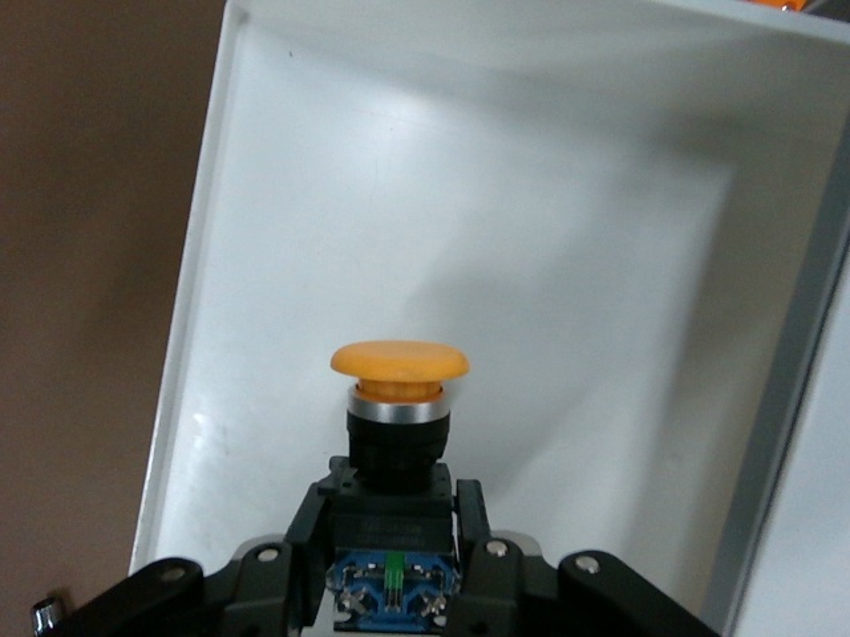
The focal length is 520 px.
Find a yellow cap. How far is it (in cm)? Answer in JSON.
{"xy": [396, 370], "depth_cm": 13.6}
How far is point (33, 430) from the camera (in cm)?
42.0
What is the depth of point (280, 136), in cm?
18.2
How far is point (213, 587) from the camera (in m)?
0.11
